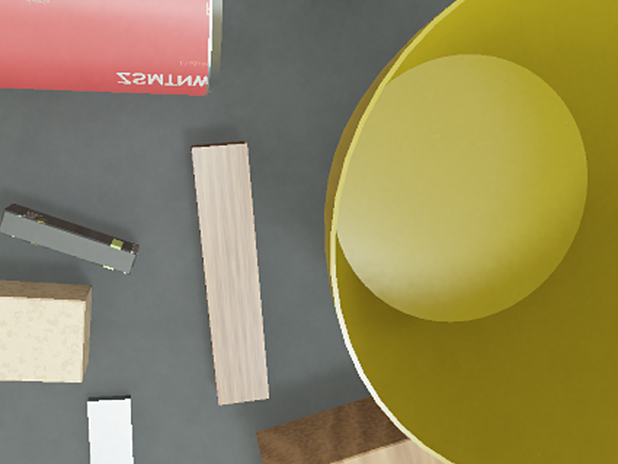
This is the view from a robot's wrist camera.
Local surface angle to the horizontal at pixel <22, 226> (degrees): 1 deg
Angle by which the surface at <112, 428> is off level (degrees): 0 deg
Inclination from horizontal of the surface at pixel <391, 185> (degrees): 0 deg
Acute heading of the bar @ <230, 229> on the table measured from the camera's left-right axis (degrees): 86 deg
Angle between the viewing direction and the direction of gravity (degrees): 15 deg
